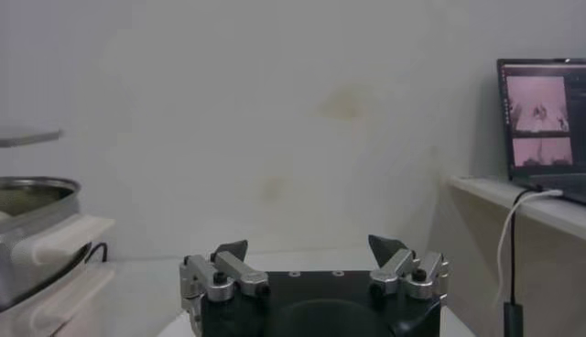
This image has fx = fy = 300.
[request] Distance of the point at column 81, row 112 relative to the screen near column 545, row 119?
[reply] 962 millimetres
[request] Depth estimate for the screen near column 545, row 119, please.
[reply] 657 millimetres
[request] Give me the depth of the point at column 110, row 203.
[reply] 612 millimetres
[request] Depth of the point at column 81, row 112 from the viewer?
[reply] 572 millimetres
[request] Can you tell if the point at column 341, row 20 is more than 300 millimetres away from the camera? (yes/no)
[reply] yes
